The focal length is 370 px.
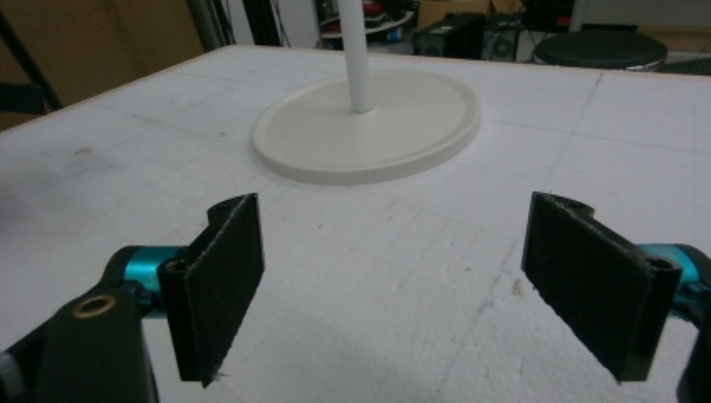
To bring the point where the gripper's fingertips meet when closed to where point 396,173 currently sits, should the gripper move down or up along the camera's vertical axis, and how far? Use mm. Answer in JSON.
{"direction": "up", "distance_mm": 26}

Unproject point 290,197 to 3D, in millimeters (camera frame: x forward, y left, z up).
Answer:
(263, 46, 3)

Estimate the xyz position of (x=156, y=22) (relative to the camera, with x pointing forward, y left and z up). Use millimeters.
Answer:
(1850, 1013, 911)

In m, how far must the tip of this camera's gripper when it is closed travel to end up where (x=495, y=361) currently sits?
0.086

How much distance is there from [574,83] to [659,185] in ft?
0.552

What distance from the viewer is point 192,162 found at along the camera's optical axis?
330 mm

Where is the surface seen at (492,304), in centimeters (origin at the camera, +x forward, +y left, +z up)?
(17.1, -6.4, -4.9)

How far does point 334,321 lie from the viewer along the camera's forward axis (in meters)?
0.176

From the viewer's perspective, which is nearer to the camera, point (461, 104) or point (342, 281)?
point (342, 281)

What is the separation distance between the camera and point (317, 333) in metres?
0.172

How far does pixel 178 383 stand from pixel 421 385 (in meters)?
0.107

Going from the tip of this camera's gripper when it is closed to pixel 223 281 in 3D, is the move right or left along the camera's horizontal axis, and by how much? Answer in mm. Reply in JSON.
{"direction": "left", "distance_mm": 37}

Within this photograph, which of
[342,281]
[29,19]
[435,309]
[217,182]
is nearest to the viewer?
[435,309]

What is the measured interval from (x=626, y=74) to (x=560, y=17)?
2.476 meters

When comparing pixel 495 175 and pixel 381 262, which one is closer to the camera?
pixel 381 262

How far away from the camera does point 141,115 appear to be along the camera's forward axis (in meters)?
0.453

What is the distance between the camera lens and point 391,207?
239mm

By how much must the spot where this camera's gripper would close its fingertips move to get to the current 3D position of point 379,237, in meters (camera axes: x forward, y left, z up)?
(0.105, -0.006, -0.015)

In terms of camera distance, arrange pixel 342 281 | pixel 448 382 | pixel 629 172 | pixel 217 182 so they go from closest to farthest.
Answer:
pixel 448 382 → pixel 342 281 → pixel 629 172 → pixel 217 182

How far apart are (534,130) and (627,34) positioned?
3.359 feet

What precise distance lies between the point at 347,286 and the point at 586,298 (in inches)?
5.08

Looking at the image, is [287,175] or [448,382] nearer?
[448,382]

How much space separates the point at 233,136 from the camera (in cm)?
36.1

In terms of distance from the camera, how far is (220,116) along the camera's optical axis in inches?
16.14

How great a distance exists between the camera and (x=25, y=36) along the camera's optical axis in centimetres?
150.5

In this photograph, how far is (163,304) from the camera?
6.5cm

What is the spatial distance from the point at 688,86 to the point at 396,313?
0.334 meters
